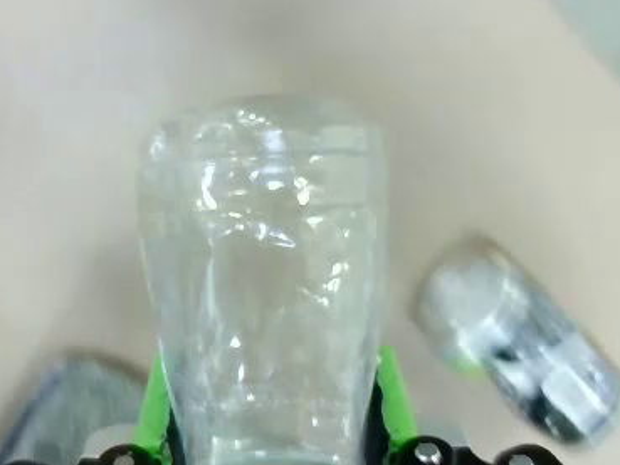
[request] Compute the depth of the point at x=279, y=282 in camera coordinates. Answer in centimeters. Number only.
[reply] 14
[request] Compute the depth of the point at x=501, y=294 in camera coordinates. Answer in centimeters. Number only.
[reply] 24
[request] Compute the depth of the point at x=318, y=361 in camera coordinates. Answer in centimeters. Number only.
[reply] 14
[request] Compute the depth of the point at x=32, y=143 in camera coordinates. Answer in centimeters. Number only.
[reply] 22
[request] Compute the depth of the point at x=298, y=240 in camera coordinates. Answer in centimeters. Number only.
[reply] 14
[request] Compute the depth of the point at x=252, y=36 in camera coordinates. Answer in centimeters. Number only.
[reply] 22
[request] The point at x=279, y=282 from the point at x=531, y=366, distance in centimeters? Number only.
[reply] 15
